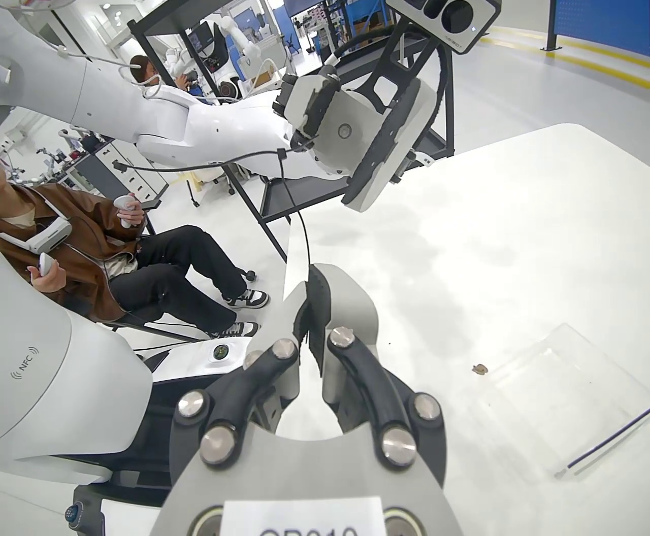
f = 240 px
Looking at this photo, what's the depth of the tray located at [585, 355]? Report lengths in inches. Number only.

9.0

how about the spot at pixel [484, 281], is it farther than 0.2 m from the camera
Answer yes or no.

Yes

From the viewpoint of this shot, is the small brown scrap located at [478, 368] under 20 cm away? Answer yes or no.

No

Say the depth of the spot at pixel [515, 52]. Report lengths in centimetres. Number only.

143.7

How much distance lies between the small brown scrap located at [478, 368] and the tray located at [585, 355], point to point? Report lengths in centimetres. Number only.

10.2

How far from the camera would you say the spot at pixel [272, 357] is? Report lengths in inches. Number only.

3.0

